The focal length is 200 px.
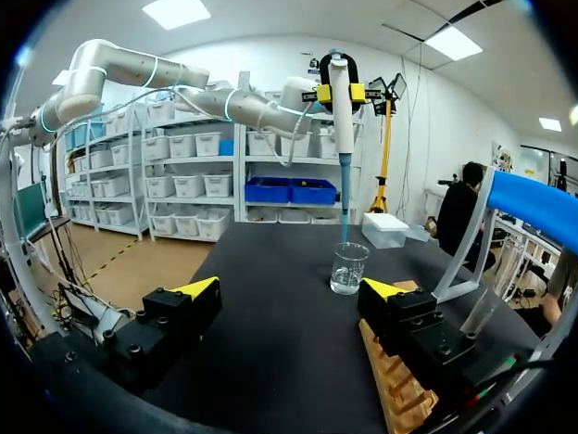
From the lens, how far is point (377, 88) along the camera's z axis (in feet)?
4.952

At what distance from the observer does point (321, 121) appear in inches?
72.01

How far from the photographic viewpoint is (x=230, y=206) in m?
2.088

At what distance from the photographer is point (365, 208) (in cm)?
236.4

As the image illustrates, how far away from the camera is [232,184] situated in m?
1.951

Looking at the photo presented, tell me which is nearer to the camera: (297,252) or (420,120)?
(297,252)

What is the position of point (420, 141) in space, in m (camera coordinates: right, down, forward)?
(1.817, -1.038, 2.116)

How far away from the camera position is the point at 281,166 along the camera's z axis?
7.416 ft

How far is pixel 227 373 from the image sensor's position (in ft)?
0.568

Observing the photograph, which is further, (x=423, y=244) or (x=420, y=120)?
(x=420, y=120)

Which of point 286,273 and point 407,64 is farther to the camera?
point 407,64

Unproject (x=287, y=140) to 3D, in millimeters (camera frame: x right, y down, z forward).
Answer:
(-14, -687, 1666)

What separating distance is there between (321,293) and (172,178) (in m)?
2.146

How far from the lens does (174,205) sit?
7.227 feet

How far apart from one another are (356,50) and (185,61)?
229.4 centimetres

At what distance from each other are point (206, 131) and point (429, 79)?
3.268 meters

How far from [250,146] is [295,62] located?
1.291 meters

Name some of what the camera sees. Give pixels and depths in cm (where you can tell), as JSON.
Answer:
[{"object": "beaker", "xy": [349, 268]}, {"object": "pipette", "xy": [340, 98], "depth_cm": 19.8}]
